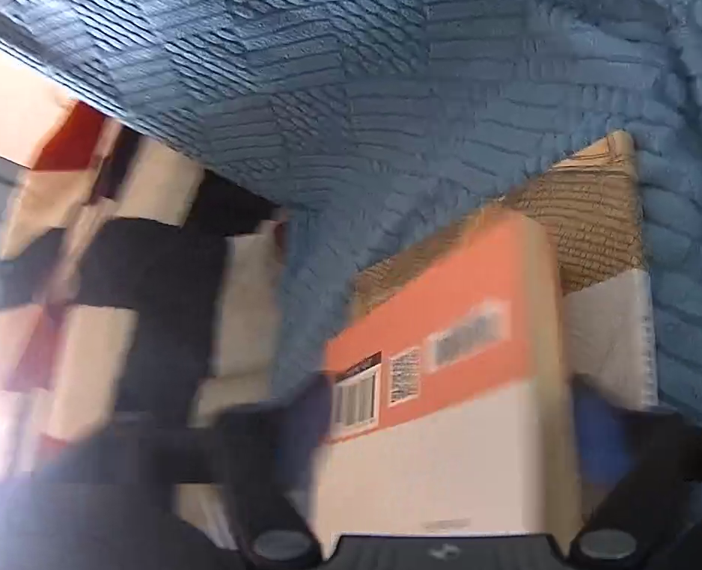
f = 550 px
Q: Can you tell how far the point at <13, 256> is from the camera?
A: About 58.3 cm from the camera.
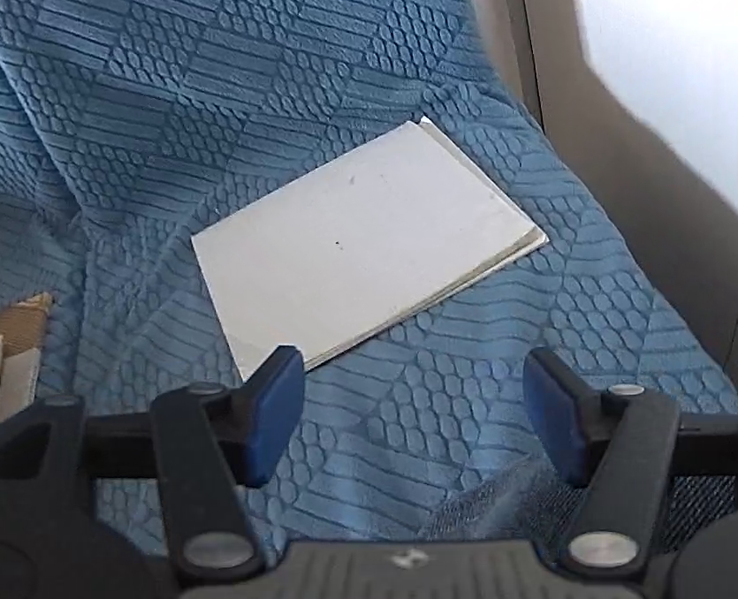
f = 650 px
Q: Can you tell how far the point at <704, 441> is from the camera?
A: About 8.5 cm from the camera.
